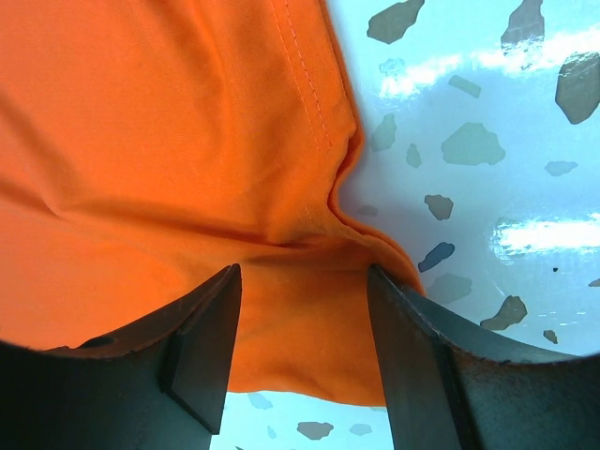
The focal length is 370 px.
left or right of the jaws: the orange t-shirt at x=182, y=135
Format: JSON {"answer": "left"}
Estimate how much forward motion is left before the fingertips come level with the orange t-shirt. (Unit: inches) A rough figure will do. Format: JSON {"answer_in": 2}
